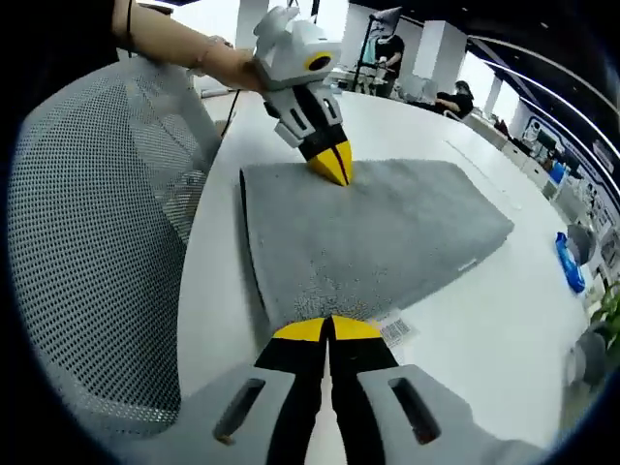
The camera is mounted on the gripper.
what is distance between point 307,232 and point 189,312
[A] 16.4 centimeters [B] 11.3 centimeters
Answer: [B] 11.3 centimeters
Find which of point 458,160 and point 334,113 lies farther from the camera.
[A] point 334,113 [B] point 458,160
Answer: [B] point 458,160
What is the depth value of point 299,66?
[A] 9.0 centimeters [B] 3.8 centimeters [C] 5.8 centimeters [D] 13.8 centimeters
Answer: [D] 13.8 centimeters
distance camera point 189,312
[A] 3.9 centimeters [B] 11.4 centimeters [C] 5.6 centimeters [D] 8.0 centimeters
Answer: [B] 11.4 centimeters
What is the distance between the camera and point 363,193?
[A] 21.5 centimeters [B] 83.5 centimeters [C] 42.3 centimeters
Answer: [A] 21.5 centimeters
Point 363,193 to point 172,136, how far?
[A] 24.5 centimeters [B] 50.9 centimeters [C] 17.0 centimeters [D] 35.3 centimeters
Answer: [A] 24.5 centimeters
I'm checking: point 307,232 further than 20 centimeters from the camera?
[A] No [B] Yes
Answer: [A] No
